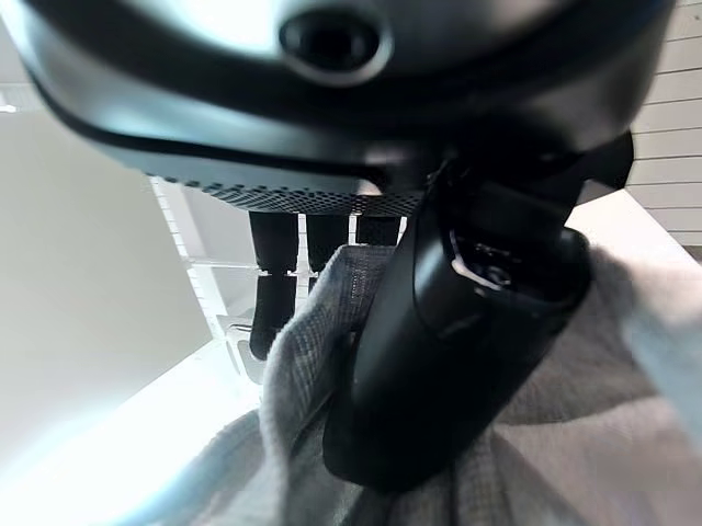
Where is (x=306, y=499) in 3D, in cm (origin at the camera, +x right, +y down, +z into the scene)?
(-1.4, 5.0, 7.5)

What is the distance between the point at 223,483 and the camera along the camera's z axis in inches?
2.87

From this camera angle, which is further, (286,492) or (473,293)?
(286,492)

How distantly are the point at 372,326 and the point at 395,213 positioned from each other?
0.031 metres

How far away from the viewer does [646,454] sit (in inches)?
2.97

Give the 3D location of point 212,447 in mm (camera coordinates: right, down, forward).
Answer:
(-35, 39, 77)

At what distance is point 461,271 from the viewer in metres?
0.052

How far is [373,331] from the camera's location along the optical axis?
6.9cm

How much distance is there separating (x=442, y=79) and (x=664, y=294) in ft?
0.322

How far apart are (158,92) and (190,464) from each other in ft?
0.241

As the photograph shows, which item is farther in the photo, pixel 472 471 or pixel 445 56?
pixel 472 471

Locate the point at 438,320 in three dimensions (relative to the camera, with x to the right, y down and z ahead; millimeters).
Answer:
(12, 7, 56)

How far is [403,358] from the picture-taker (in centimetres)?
6.2

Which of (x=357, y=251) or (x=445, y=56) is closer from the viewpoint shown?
(x=445, y=56)

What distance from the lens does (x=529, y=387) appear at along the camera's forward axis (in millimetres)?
86

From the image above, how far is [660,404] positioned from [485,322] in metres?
0.070

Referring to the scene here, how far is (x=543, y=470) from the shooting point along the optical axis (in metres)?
0.070

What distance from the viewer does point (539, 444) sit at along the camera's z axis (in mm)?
74

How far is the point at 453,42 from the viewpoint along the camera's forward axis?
0.042m

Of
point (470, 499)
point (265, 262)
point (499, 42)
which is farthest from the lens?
point (265, 262)

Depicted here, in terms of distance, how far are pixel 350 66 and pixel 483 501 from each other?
3.20 inches

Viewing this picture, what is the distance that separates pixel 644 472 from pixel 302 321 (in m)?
0.082

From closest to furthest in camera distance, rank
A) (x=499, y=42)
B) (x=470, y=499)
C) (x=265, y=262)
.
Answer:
(x=499, y=42) < (x=470, y=499) < (x=265, y=262)
